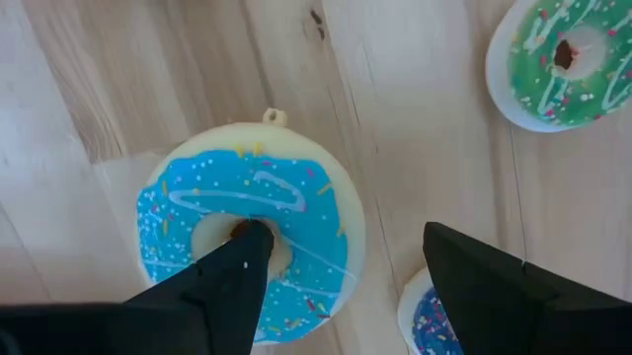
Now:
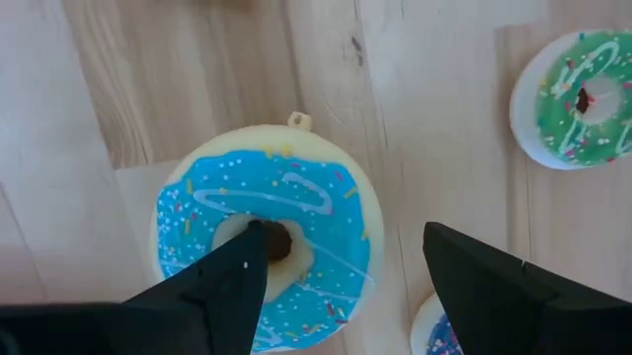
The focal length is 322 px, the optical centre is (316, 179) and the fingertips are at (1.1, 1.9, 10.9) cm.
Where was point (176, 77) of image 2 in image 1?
[140, 70]
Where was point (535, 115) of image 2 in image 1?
[509, 75]
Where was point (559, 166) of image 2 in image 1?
[543, 128]
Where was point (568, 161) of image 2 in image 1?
[549, 122]
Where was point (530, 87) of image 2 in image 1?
[502, 45]
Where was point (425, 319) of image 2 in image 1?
[410, 297]
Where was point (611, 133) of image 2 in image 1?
[596, 88]
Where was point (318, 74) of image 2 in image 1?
[281, 56]
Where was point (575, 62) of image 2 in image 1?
[548, 12]
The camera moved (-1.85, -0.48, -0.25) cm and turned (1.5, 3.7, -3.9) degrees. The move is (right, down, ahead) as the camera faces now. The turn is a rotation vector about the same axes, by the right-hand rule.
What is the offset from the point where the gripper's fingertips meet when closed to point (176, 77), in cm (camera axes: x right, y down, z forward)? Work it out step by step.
In image 1: (140, 70)
Lens distortion: small
Without the rotation = (140, 70) rotated by (-1.5, -3.7, 3.9) degrees = (122, 63)
Disparity in x = 122 − 176 = -54 px
Pixels from centre = 122 − 316 = -194 px
Depth = (focal length × move right − pixels from centre × move ahead) ÷ disparity = (322 × (-1.85) − (-194) × (-0.25)) ÷ (-54) = (-595.7 − 48.5) ÷ (-54) = -644.2 ÷ (-54) = 11.9 cm
Right of the camera = (x − centre x) × depth ÷ focal length = (176 − 316) × 11.9 ÷ 322 = -5.2 cm
Down from the camera = (y − centre y) × depth ÷ focal length = (77 − 179) × 11.9 ÷ 322 = -3.8 cm
From the fingertips = (right, down, depth) − fingertips = (-5.2, -3.8, 11.9) − (1.1, 1.9, 10.9) = (-6.3, -5.7, 1.0) cm
Would closing now pinch that exact spot? no
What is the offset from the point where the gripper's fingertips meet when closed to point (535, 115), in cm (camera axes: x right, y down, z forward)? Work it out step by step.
In image 1: (509, 75)
Lens distortion: small
Without the rotation = (509, 75) rotated by (-1.5, -3.7, 3.9) degrees = (486, 100)
Disparity in x = 486 − 535 = -49 px
Pixels from centre = 486 − 316 = 170 px
Depth = (focal length × move right − pixels from centre × move ahead) ÷ disparity = (322 × (-1.85) − 170 × (-0.25)) ÷ (-49) = (-595.7 − (-42.5)) ÷ (-49) = -553.2 ÷ (-49) = 11.3 cm
Right of the camera = (x − centre x) × depth ÷ focal length = (535 − 316) × 11.3 ÷ 322 = 7.7 cm
Down from the camera = (y − centre y) × depth ÷ focal length = (115 − 179) × 11.3 ÷ 322 = -2.2 cm
From the fingertips = (right, down, depth) − fingertips = (7.7, -2.2, 11.3) − (1.1, 1.9, 10.9) = (6.6, -4.1, 0.4) cm
Would closing now pinch that exact spot? no
